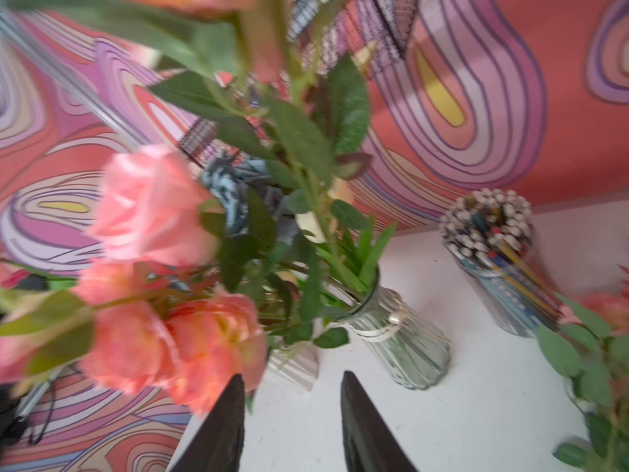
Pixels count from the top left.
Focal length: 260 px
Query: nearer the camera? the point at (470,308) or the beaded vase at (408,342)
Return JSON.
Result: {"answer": "beaded vase at (408,342)"}
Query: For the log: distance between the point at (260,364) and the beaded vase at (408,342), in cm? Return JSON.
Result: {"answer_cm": 28.3}
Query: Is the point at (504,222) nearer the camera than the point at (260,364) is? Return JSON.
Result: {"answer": false}
